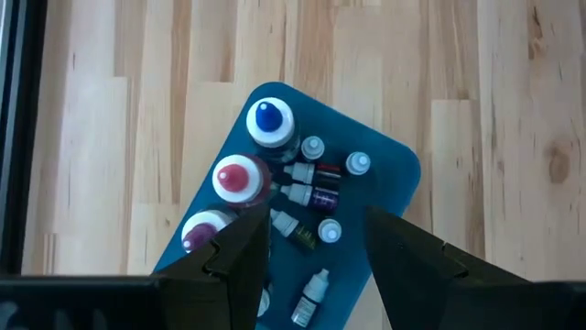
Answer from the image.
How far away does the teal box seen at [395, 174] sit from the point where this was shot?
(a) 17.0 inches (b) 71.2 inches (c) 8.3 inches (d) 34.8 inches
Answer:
c
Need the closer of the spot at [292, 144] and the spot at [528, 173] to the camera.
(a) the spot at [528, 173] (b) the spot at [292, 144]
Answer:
b
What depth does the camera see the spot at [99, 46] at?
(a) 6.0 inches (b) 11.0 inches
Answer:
b
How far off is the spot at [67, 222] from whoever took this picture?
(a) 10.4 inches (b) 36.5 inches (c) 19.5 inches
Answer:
a
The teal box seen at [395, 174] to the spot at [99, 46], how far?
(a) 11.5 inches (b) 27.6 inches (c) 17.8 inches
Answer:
a
